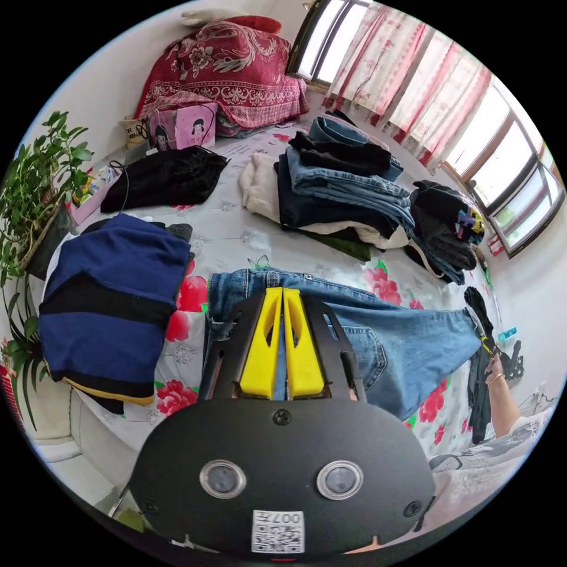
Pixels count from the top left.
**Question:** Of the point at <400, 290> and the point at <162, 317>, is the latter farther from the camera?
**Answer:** No.

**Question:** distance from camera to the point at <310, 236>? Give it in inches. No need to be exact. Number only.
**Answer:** 18

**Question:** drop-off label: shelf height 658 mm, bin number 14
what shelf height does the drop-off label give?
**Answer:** 658 mm

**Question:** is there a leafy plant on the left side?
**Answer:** yes, there is

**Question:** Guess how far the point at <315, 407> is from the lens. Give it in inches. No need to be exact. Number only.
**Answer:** 2

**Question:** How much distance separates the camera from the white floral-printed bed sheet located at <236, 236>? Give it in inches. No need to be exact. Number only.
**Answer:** 16

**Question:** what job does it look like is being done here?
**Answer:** folding clothes

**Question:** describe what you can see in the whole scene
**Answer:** a gripper with yellow fingers is over a pair of blue jeans laid out on a white floral sheet. around it are piles of clothes, a leafy plant and a pink box with cartoon faces. windows with pink and white curtains are on the right, and a red patterned cover is piled up at the back.

